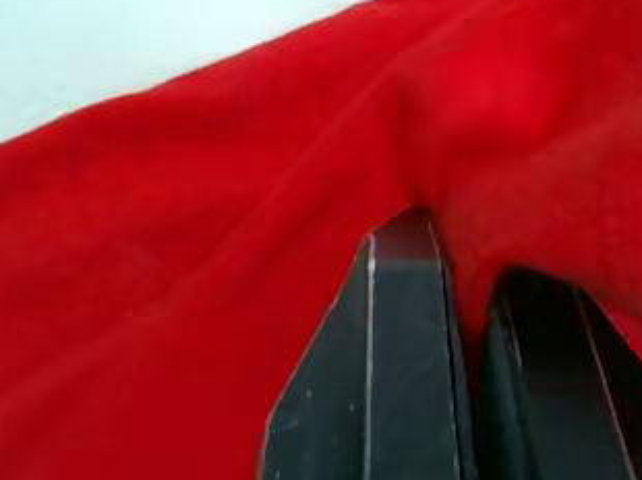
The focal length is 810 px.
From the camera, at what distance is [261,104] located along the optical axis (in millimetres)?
157

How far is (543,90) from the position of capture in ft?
0.276

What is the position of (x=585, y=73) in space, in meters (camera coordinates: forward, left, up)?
(0.082, -0.028, 0.018)

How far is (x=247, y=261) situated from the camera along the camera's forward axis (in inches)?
5.40

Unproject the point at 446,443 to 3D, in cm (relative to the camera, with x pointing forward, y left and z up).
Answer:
(6.0, -0.9, -1.5)

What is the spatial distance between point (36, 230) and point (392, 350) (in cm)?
12.5

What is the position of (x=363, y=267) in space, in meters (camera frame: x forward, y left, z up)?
(0.073, -0.004, -0.002)

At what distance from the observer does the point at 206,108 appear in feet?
0.534

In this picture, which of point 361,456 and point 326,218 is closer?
point 361,456

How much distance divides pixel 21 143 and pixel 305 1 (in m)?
0.069

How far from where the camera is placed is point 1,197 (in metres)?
0.179

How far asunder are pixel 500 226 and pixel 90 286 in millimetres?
113

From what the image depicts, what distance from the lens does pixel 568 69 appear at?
84 millimetres

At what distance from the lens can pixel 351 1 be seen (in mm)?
176

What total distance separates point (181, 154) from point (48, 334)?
0.141 ft

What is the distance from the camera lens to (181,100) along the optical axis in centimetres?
16.6

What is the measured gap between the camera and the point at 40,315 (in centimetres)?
16.7
